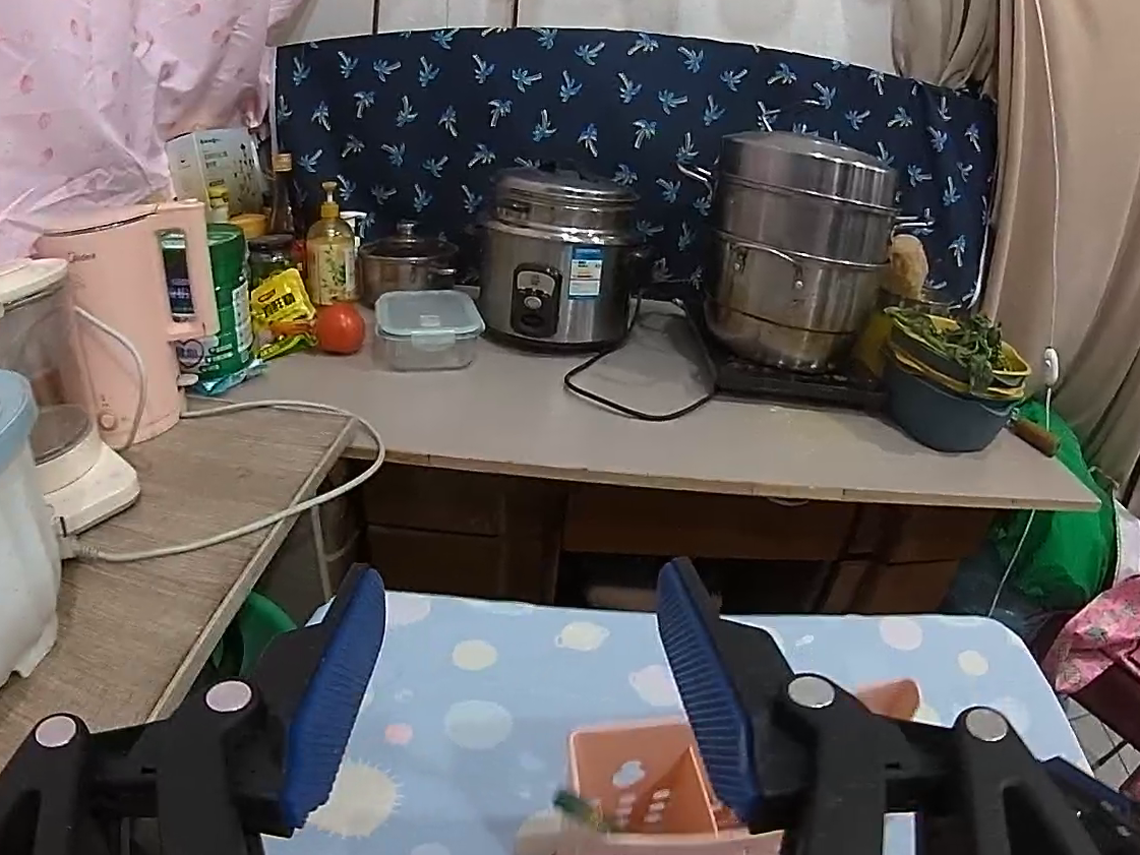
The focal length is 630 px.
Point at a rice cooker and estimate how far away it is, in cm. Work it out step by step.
Pixel: (563, 251)
Edges: (555, 346), (569, 173)
Apparent size = √((569 - 555)² + (346 - 173)²) = 174 px
Actual size ≈ 26.0 cm
Distance = focal length × actual size / apparent size = 630 × 26.0 / 174 = 94.1 cm
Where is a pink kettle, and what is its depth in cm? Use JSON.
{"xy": [111, 246], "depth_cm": 50.9}
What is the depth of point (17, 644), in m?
0.282
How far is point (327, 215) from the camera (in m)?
0.988
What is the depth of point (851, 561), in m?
0.852
